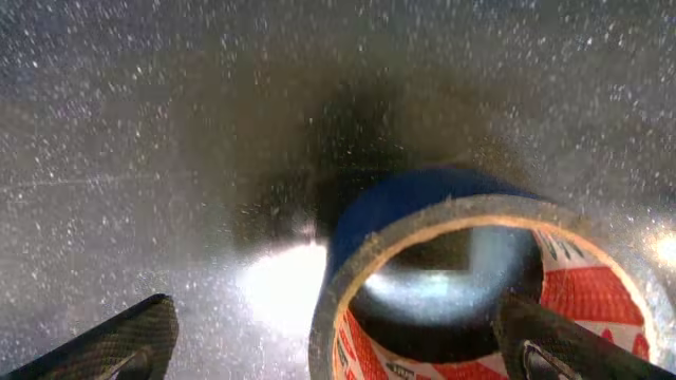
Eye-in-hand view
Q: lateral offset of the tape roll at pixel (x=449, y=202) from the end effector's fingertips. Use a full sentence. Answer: The lateral offset of the tape roll at pixel (x=449, y=202) from the gripper fingertips is 25 mm right.
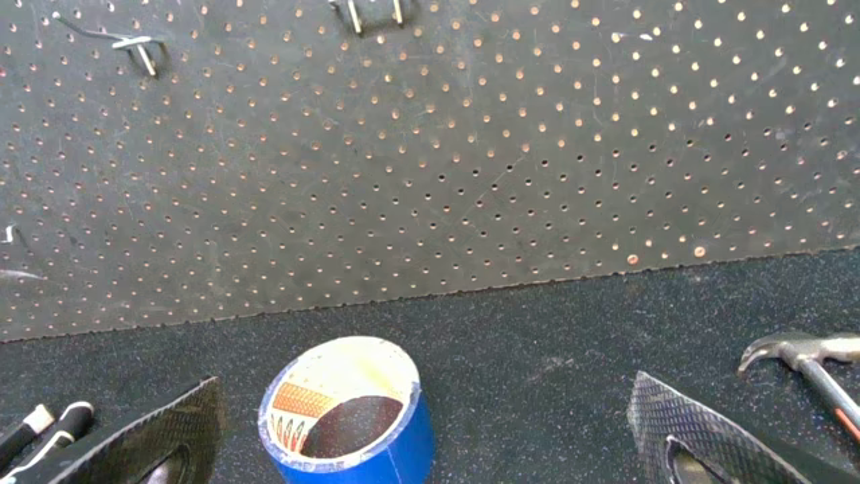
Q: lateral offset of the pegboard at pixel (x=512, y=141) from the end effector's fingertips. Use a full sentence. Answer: The lateral offset of the pegboard at pixel (x=512, y=141) from the gripper fingertips is 56 mm right.
